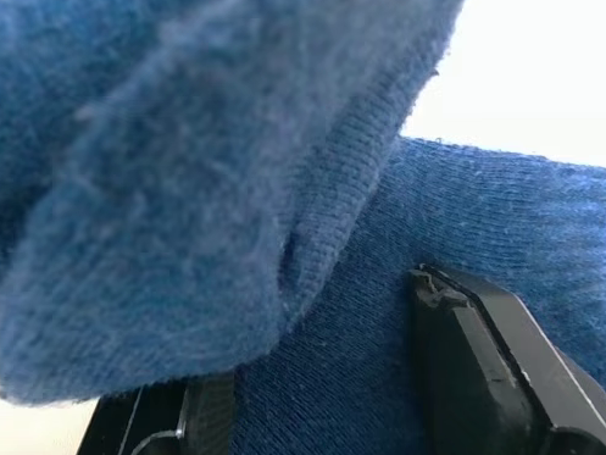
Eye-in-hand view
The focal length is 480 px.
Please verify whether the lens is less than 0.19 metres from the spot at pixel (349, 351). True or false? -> True
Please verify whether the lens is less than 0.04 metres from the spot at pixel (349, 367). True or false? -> False
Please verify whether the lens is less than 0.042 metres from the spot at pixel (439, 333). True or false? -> False
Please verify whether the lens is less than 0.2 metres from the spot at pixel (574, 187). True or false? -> True
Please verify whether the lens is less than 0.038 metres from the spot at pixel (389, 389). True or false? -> False
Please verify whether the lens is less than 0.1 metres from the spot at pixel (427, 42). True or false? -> True
